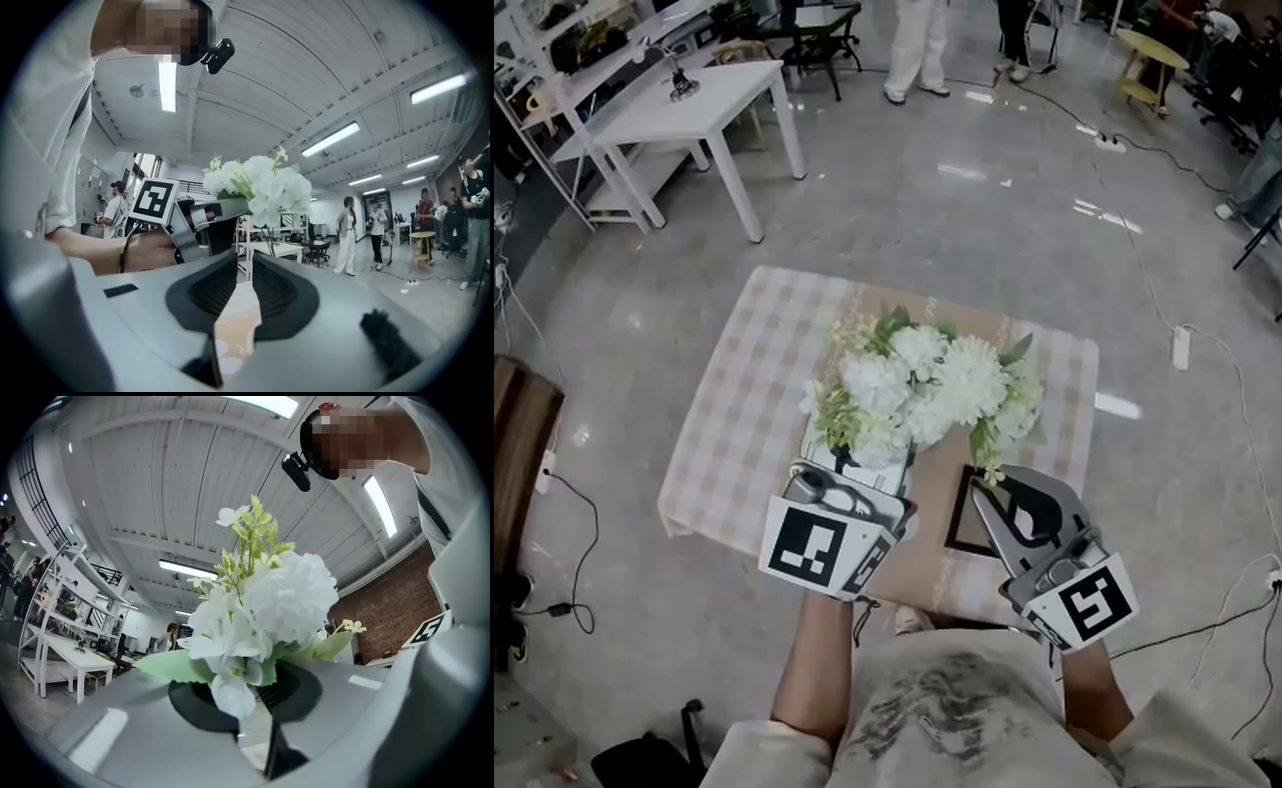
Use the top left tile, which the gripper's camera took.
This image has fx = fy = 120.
Q: Say the depth of the spot at pixel (x=307, y=260). I need it in feet.
A: 9.8 ft.
Q: Is the camera more than 4 ft away from the spot at pixel (x=230, y=136)?
A: Yes.
Q: Which has more distance from the camera: the spot at pixel (x=150, y=124) or the spot at pixel (x=161, y=139)?
A: The spot at pixel (x=161, y=139).
Q: Estimate the camera's range to the spot at pixel (x=238, y=152). I need it in feet.
A: 9.6 ft.
Q: Camera distance of the spot at pixel (x=330, y=184)? I need it in feet.
A: 16.0 ft.
